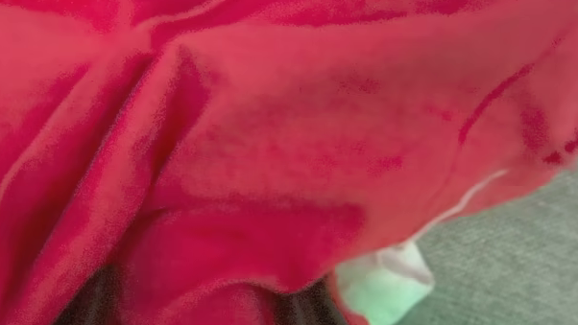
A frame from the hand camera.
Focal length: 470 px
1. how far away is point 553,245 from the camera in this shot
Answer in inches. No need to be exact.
4 inches
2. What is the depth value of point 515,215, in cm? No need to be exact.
10 centimetres
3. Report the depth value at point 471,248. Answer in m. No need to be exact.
0.10 metres
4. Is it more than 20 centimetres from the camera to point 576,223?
nope
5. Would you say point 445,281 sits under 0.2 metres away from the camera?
yep
